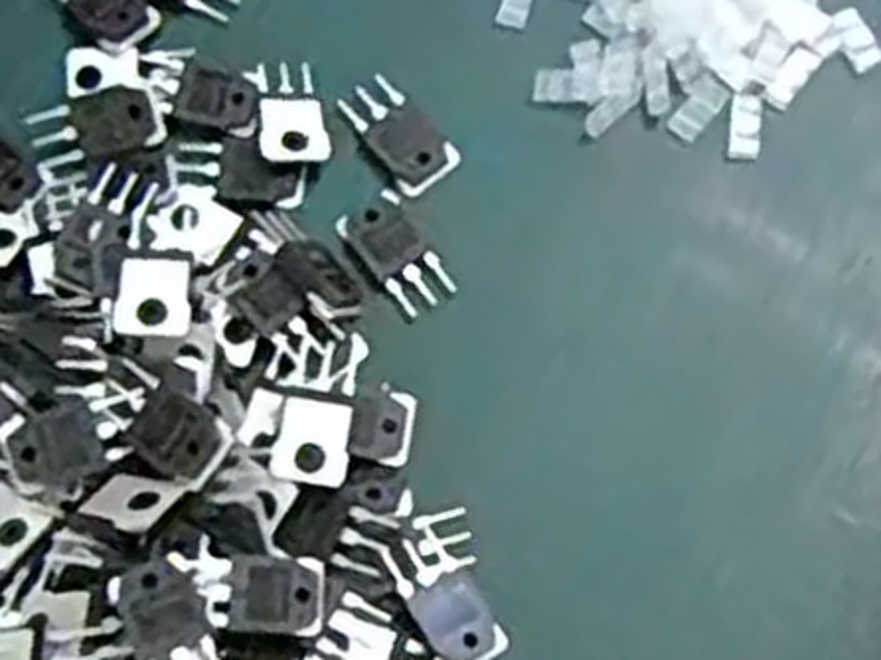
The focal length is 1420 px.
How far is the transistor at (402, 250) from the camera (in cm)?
32.5
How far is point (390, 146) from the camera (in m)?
0.332
